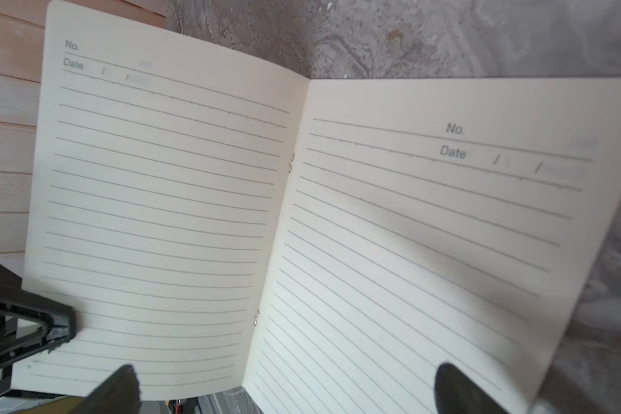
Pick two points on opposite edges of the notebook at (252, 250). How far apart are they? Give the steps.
True size ≈ 22.7 cm
Opposite edges: (29, 222), (579, 292)
Size in pixels = √((579 - 29)² + (292 - 222)²) = 554 px
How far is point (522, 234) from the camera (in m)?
0.101
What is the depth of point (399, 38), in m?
0.136
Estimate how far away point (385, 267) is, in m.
0.142
